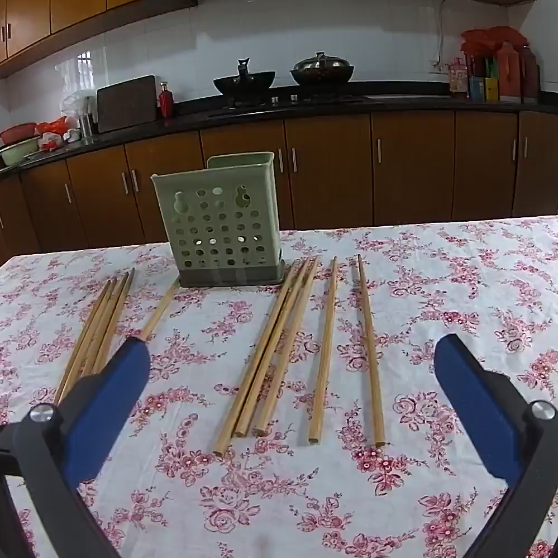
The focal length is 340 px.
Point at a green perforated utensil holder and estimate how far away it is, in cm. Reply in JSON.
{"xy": [221, 221], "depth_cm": 36.3}
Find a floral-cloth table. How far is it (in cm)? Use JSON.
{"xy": [547, 305], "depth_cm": 29.2}
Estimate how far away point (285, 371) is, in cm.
26.8
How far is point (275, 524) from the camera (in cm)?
15.0
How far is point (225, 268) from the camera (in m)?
0.391
